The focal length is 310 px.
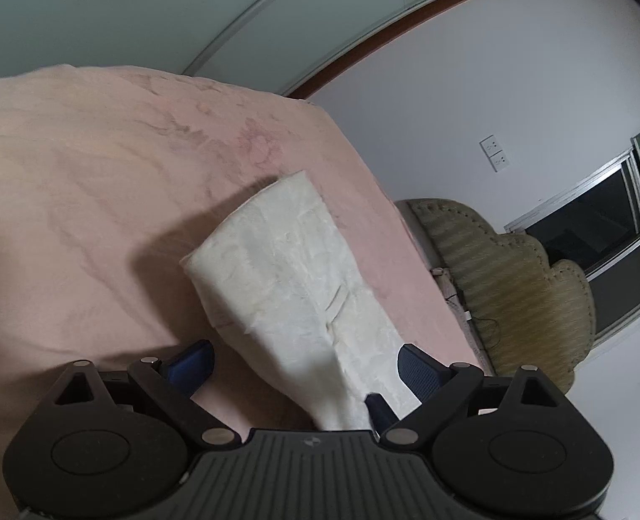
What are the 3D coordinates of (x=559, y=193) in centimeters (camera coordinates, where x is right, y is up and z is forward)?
(135.3, 39.7, 139.0)

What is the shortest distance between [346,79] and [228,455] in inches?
68.93

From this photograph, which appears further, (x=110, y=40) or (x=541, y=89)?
(x=541, y=89)

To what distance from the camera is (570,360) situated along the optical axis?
5.182ft

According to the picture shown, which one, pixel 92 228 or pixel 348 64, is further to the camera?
pixel 348 64

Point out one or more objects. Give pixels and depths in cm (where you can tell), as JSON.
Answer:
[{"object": "pink bed", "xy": [84, 200], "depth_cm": 12.0}, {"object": "dark window", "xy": [587, 242]}, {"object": "white pants", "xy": [289, 280]}]

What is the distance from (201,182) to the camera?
8.03 inches

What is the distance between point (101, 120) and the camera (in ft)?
0.478

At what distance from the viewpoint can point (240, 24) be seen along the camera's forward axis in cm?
69.7

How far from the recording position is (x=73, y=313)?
10.1 cm

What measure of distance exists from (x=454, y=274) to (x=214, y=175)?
1.658 meters

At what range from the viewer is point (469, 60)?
1276 millimetres

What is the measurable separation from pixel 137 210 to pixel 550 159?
74.67 inches

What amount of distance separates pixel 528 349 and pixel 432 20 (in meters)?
1.999

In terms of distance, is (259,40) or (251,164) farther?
(259,40)

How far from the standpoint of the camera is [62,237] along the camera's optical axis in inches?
4.14

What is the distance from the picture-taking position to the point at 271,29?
821 millimetres

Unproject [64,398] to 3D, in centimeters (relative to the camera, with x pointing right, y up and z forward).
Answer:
(-7.7, -4.1, 6.5)
